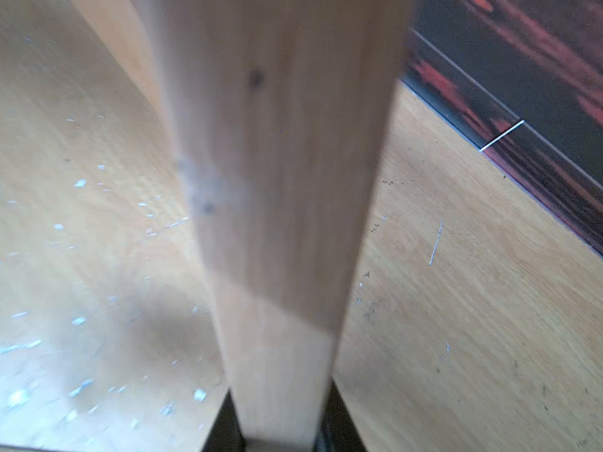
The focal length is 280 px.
What's the range from the camera to pixel (159, 398)? (Unit: cm) A rough figure will do. Just the number.
19
Check whether pixel (100, 154) lies at a greater depth than pixel (540, 18).
no
From where this photo was taken, how far away is pixel (445, 297)? (Unit: cm) A rough figure will do. Just the number.
29
Tell me if pixel (18, 97) is beyond 17 centimetres from the camera.
yes
Which of pixel (3, 319) or pixel (595, 265) is the shorter distance from the camera?
pixel (3, 319)
